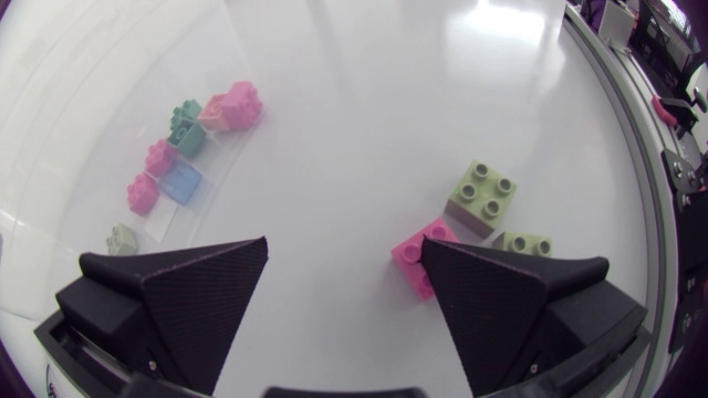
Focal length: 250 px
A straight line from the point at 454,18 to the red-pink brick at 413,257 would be 295 millimetres long.
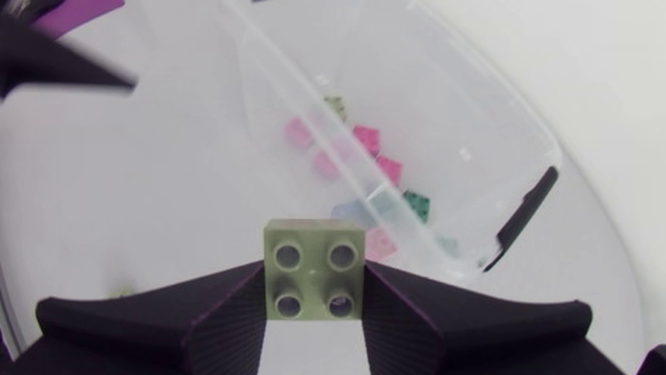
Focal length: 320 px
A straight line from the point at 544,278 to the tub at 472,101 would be 293 millimetres long.
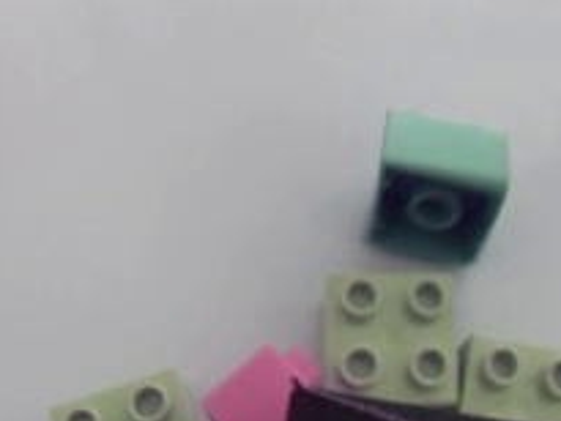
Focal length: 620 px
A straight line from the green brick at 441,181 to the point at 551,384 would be 53 millimetres long.
